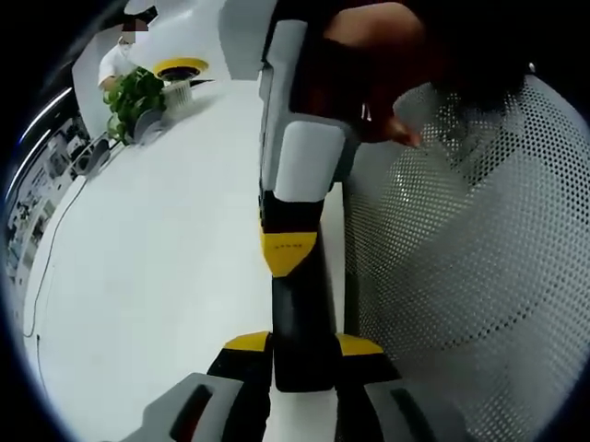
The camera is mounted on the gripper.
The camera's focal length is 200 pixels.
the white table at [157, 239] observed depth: 0.16 metres
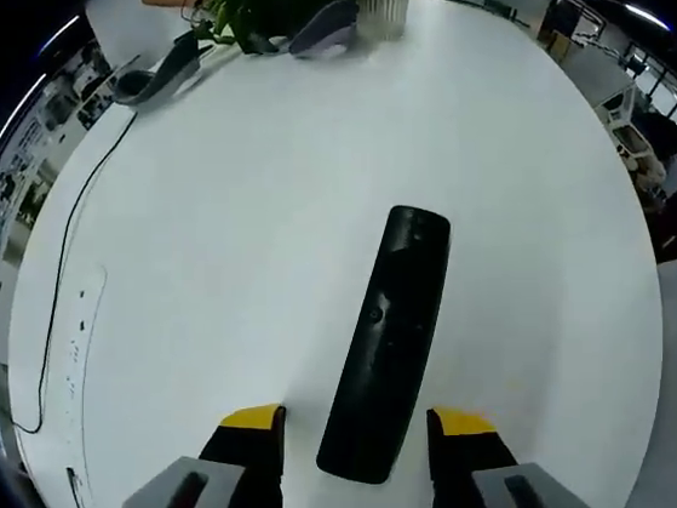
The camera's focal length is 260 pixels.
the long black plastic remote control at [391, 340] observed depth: 0.12 metres
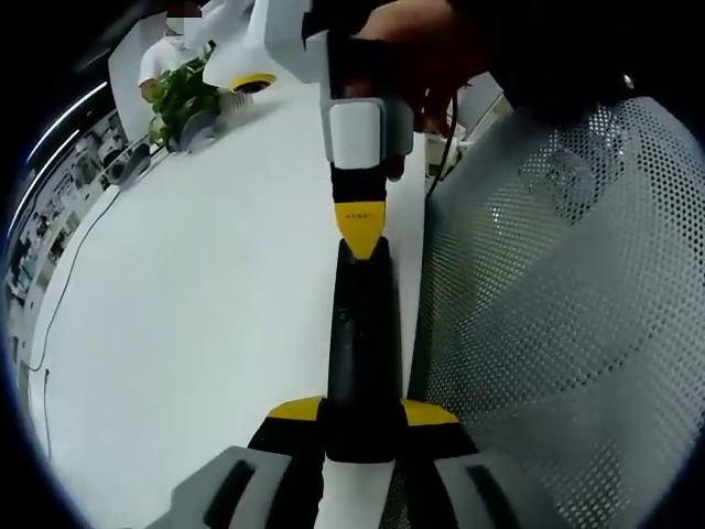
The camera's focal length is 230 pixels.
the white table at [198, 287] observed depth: 0.16 metres
